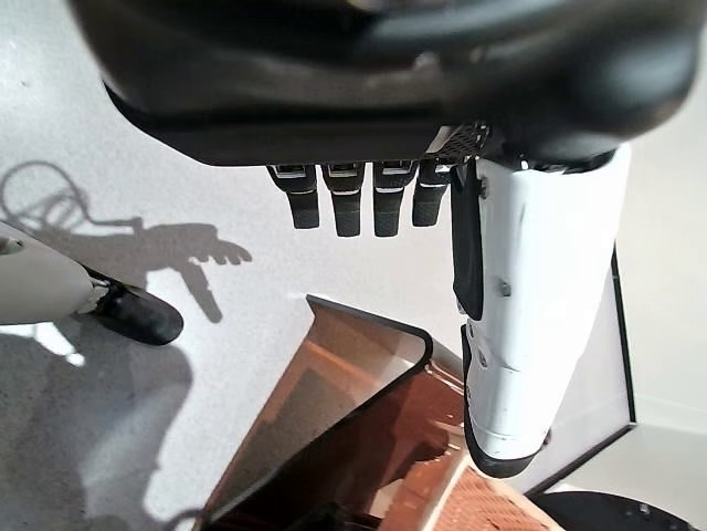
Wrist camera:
(1) If you measured straight from the spot at pixel (x=40, y=151) to the spot at pixel (x=122, y=250) with a ruler, what would you get in centimeters?
Solution: 15.4 cm
(2) If you measured straight from the spot at pixel (x=314, y=402) to the spot at pixel (x=420, y=281) with a ruler, what would you get in centimeters?
Solution: 35.3 cm
(3) If you measured straight from the spot at pixel (x=293, y=383) to the spot at pixel (x=73, y=325) with a ruler, what would you get in centimeters?
Solution: 32.0 cm
(4) Is the spot at pixel (x=40, y=151) farther from the camera than the spot at pixel (x=314, y=402)?
Solution: no
(5) As seen in the photo, which lies farther from the camera: the spot at pixel (x=685, y=377) or the spot at pixel (x=73, y=325)?
Solution: the spot at pixel (x=685, y=377)
